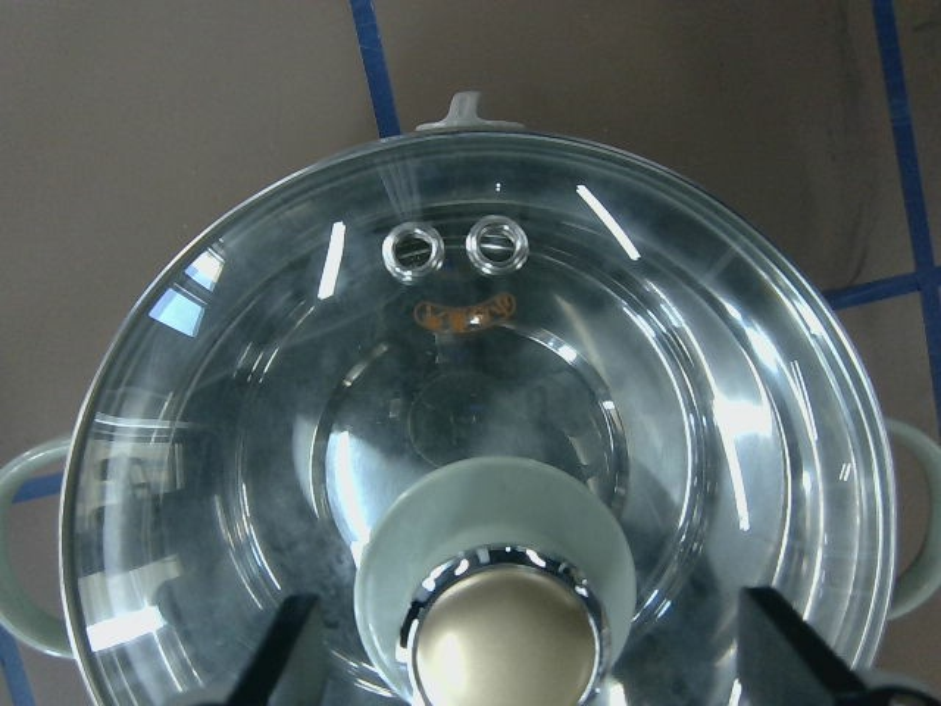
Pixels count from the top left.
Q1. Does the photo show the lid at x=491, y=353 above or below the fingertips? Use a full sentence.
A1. In the photo, the lid at x=491, y=353 is above the fingertips.

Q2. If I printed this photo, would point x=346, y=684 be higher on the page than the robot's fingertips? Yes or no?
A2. No.

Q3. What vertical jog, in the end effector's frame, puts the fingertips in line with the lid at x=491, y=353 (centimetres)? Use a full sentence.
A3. The up/down move of the end effector in its own frame that lines it up with the lid at x=491, y=353 is 4.8 centimetres up.

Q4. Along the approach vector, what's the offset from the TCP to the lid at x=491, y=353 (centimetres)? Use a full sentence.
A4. Depth-wise, along the approach, the lid at x=491, y=353 lies in front of the fingers by 11.7 centimetres.

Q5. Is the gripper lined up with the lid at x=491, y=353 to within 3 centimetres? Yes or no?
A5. no

